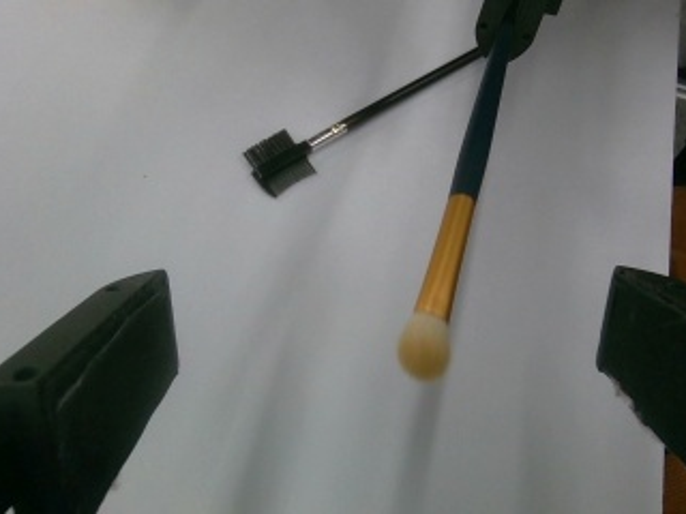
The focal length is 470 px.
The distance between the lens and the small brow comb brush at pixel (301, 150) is 210mm.
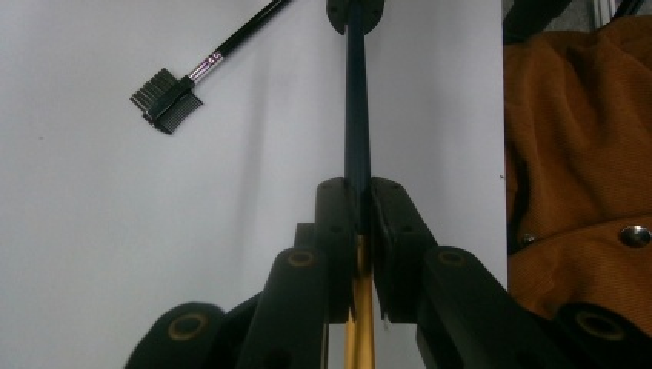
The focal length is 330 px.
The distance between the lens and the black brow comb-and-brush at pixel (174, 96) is 163mm.
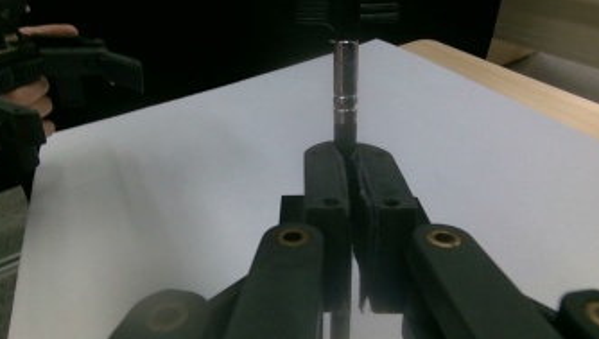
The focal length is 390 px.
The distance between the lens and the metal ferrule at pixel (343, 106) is 96mm.
